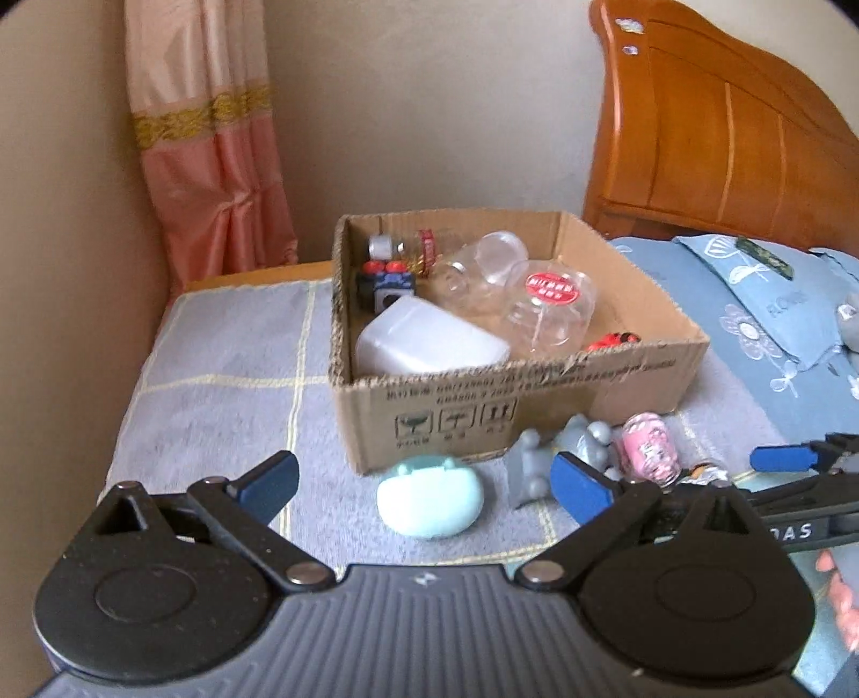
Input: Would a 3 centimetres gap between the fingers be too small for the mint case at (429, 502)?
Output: yes
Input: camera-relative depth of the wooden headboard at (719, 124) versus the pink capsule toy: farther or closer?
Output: farther
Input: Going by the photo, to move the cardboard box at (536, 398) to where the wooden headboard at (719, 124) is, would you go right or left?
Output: right
